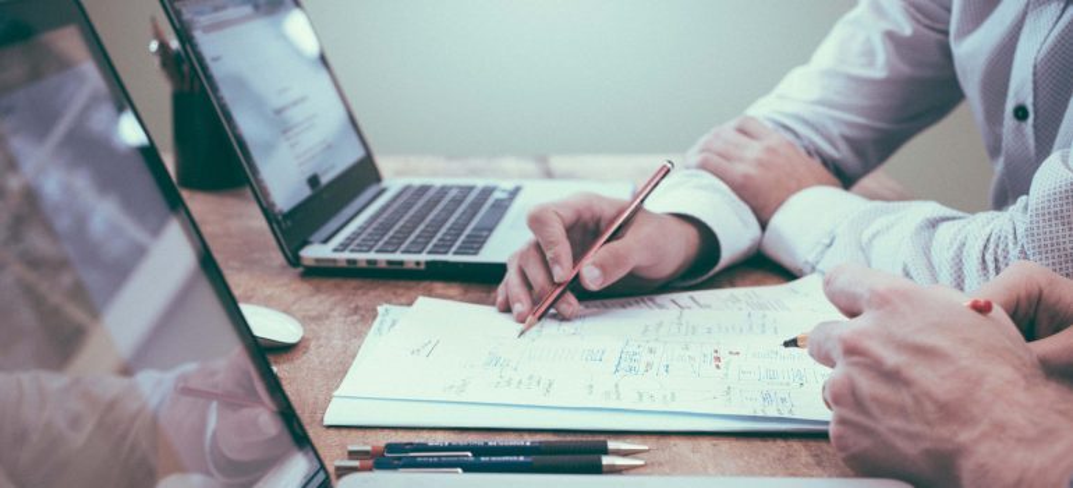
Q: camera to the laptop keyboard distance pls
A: 89.7 centimeters
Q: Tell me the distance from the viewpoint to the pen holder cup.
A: 102.2 centimeters
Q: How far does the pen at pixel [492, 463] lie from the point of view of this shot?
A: 58.1 centimeters
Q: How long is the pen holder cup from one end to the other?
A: 8.8 centimeters
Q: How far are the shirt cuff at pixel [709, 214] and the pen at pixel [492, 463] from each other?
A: 30.9 centimeters
